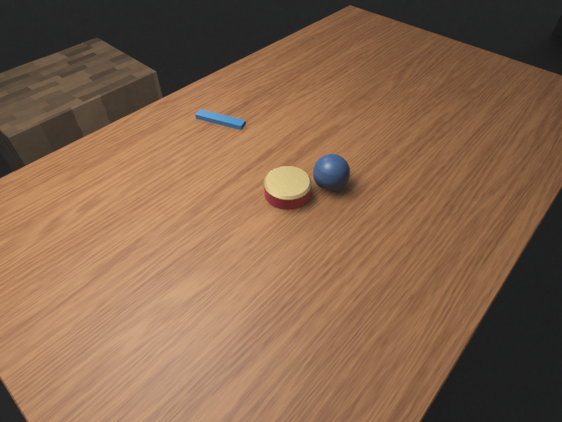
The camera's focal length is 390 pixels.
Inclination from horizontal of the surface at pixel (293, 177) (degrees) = 0°
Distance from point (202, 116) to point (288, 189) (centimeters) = 31.0 centimetres
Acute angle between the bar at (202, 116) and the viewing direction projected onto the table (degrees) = 69°
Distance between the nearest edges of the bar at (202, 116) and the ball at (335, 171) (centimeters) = 21.1 centimetres
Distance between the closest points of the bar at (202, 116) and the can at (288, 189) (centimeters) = 17.2 centimetres
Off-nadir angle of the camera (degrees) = 42°
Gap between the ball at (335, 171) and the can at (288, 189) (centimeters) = 0.7 centimetres
